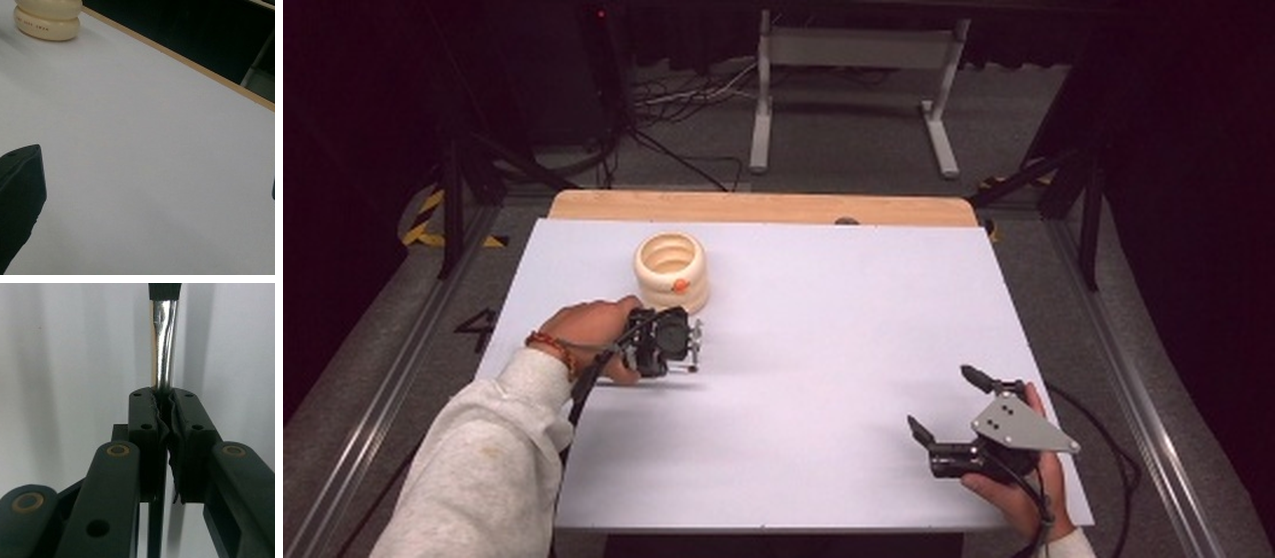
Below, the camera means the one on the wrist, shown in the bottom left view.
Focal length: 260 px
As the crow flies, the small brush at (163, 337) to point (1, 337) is 0.09 metres.
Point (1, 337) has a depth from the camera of 0.13 metres.
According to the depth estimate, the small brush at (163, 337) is 0.09 metres from the camera.
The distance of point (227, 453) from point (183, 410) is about 0.02 metres.
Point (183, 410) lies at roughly 0.09 metres from the camera.
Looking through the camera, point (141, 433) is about 0.08 metres away.
